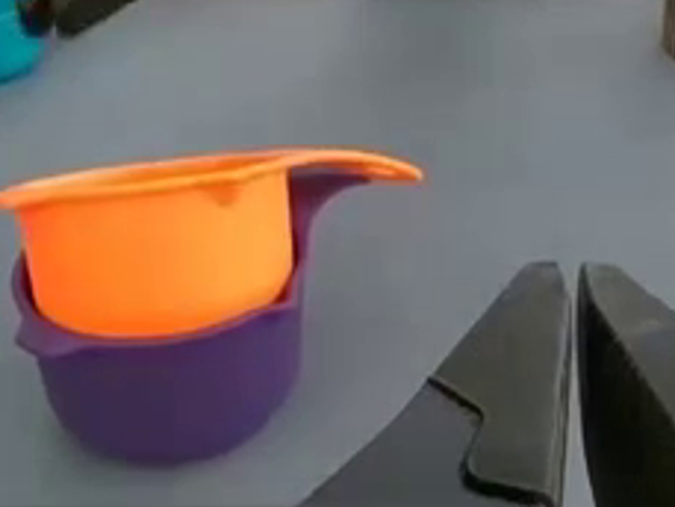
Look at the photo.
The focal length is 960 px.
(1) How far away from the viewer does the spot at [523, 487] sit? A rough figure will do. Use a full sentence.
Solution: From where the picture was taken, the spot at [523, 487] is about 62 millimeters away.
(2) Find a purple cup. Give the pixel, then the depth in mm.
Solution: [166, 378], 279 millimeters
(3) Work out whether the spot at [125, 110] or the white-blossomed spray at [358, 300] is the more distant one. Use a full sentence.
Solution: The camera can't see the white-blossomed spray from here.
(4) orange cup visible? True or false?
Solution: true
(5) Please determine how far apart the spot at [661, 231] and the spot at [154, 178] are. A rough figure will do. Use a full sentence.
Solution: The direct distance between the spot at [661, 231] and the spot at [154, 178] works out to 221 millimeters.
